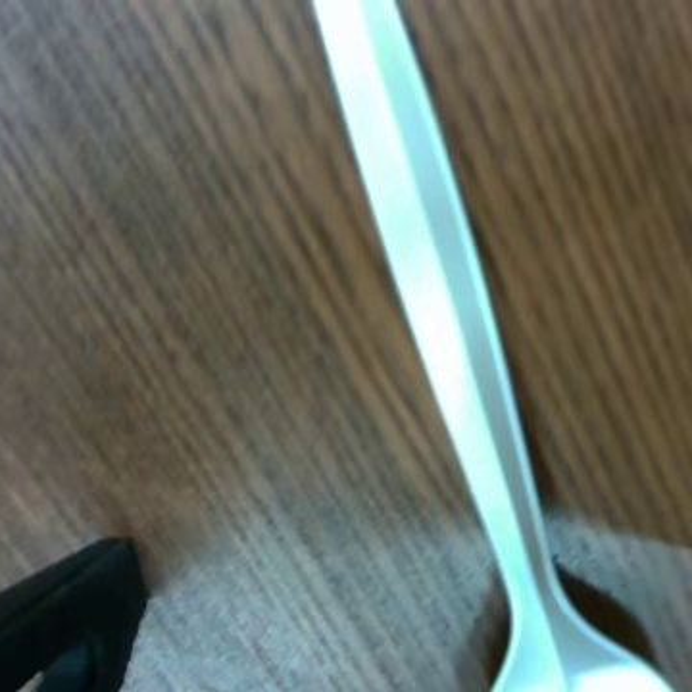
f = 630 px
Question: In the wrist camera image, what side-to-side and up-down translation aligns the tool tip with the white spoon at (564,656)? Answer in cm. Format: JSON Use signs: + is right and down.
Answer: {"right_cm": 2.0, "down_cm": 1.5}

